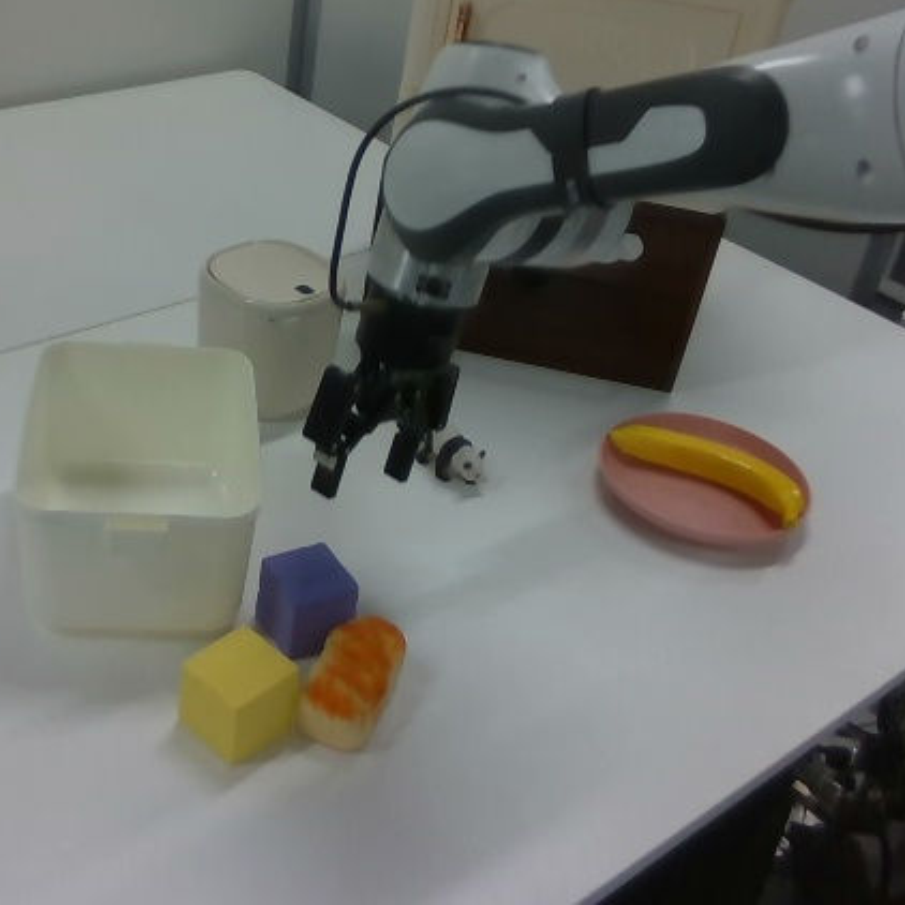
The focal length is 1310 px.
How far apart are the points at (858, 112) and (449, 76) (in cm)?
30.7
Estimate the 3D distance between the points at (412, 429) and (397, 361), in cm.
10.7
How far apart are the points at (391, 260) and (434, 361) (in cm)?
8.2
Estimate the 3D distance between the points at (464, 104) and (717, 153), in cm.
16.7
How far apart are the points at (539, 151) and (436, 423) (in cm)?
35.0
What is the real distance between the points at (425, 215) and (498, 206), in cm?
4.8
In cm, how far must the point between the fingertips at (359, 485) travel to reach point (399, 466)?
4.6
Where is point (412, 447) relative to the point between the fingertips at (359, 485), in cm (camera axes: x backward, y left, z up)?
-1.6, -4.4, 3.0
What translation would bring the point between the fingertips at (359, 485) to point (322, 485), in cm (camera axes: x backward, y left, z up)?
4.9, 3.0, 0.4
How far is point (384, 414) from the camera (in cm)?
97.6
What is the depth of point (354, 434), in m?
0.968
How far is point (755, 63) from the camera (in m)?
0.674
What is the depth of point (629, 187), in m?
0.705
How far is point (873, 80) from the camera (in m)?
0.640
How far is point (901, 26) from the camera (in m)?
0.644
